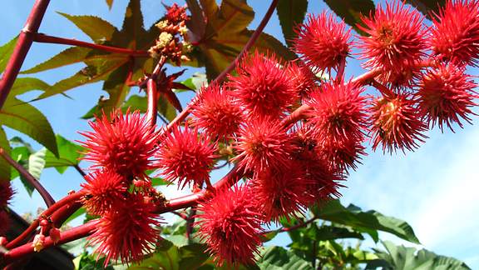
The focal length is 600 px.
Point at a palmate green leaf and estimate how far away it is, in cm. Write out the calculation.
Location: (365, 220)
Opposite edges: (313, 207), (418, 240)
Apparent size = sqrt((418 - 313)^2 + (240 - 207)^2) = 110 px
Real size ≈ 10.1 cm
Distance = focal length * real size / apparent size = 600 * 10.1 / 110 = 55.1 cm
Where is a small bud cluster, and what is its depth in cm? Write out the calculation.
Location: (172, 36)
Opposite edges: (170, 59), (176, 4)
Apparent size = sqrt((176 - 170)^2 + (59 - 4)^2) = 55 px
Real size ≈ 3.7 cm
Distance = focal length * real size / apparent size = 600 * 3.7 / 55 = 40.4 cm
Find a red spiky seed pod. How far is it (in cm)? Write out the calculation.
Location: (230, 226)
Opposite edges: (224, 188), (237, 264)
Apparent size = sqrt((237 - 224)^2 + (264 - 188)^2) = 77 px
Real size ≈ 3.6 cm
Distance = focal length * real size / apparent size = 600 * 3.6 / 77 = 28.1 cm
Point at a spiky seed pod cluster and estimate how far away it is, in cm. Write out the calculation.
Location: (323, 42)
Opposite edges: (321, 13), (324, 70)
Apparent size = sqrt((324 - 321)^2 + (70 - 13)^2) = 57 px
Real size ≈ 2.8 cm
Distance = focal length * real size / apparent size = 600 * 2.8 / 57 = 29.5 cm
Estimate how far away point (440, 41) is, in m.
0.275
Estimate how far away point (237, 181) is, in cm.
27.9
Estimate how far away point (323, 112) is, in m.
0.268
